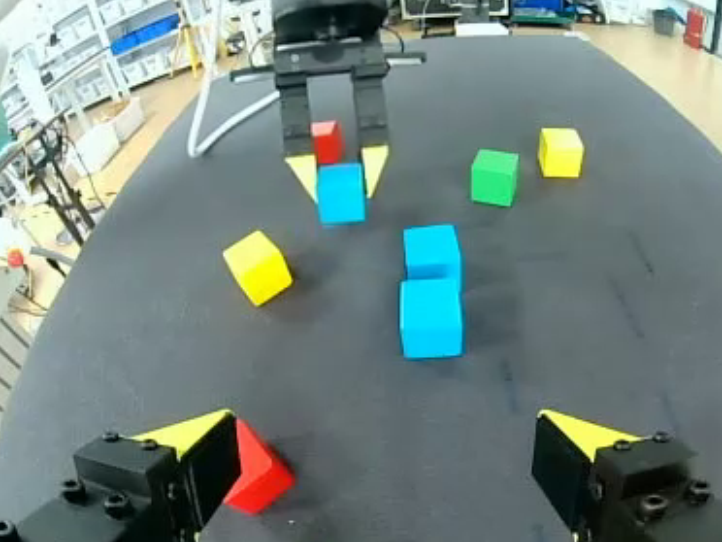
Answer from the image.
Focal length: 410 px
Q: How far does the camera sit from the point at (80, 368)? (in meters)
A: Looks like 0.251 m.
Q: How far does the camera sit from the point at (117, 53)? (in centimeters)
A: The camera is 349.5 cm from the point at (117, 53).
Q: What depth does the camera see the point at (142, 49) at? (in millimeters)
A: That's 3622 mm.
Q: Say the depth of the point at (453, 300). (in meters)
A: That's 0.199 m.
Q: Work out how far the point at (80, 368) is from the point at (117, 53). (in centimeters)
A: ~479.9 cm
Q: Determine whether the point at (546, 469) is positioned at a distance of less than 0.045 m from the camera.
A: Nope
